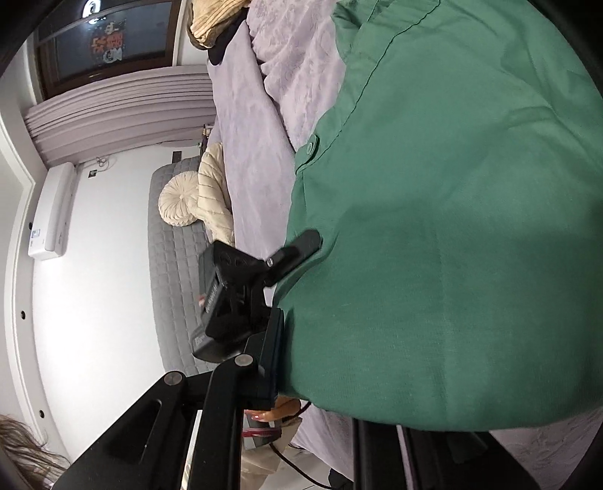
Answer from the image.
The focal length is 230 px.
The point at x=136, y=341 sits 1186 mm from the camera.
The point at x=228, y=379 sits 68 mm from the camera.
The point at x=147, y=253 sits 1400 mm from the camera.
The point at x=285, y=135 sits 330 mm from the camera.
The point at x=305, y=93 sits 262 mm from the camera.
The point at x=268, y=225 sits 399 mm from the camera.
